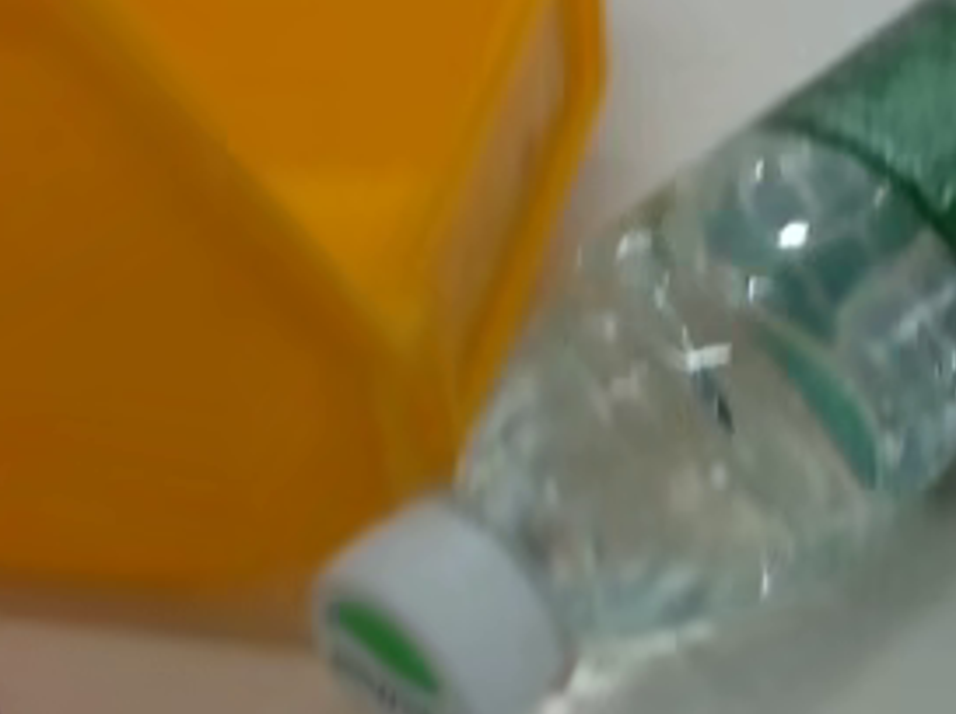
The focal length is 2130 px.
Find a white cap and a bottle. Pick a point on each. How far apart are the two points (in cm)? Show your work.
White cap: pixel (439, 631), depth ≈ 26.9 cm
Bottle: pixel (789, 337), depth ≈ 29.7 cm
Gap across the image ≈ 6.1 cm
Depth gap = 29.7 - 26.9 = 2.8 cm
Straight-line distance = sqrt(gap across the image^2 + depth gap^2) = sqrt(6.1^2 + 2.8^2) = 6.7 cm
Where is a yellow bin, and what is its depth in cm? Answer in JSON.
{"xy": [71, 89], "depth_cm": 26.1}
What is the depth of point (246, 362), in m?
0.287
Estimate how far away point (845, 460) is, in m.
0.303
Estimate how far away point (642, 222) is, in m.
0.311
